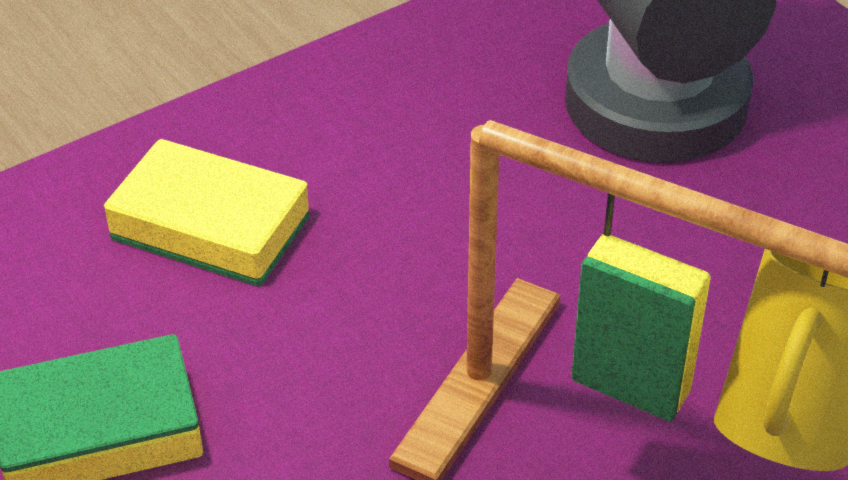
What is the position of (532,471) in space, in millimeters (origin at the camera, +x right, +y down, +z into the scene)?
(61, 130, 888)

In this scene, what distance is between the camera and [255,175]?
1.019 m

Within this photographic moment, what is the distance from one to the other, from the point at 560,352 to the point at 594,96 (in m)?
0.205

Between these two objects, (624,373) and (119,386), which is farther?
(119,386)

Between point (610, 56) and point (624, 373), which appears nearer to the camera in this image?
point (624, 373)

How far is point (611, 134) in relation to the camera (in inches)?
41.93

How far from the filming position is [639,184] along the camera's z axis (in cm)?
76.2

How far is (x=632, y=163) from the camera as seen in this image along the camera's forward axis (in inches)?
42.21

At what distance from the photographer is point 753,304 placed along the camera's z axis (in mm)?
782

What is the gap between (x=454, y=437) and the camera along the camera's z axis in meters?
0.891

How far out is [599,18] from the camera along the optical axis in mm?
1189

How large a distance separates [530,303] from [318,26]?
1.625 meters

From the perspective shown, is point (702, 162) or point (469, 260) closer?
point (469, 260)

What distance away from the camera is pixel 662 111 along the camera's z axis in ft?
3.467

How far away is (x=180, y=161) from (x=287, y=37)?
1.503m

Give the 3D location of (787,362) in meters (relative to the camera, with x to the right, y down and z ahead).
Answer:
(0.167, 0.056, 0.727)

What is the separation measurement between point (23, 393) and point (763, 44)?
1.953ft

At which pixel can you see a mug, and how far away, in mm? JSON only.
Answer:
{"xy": [806, 363], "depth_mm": 759}
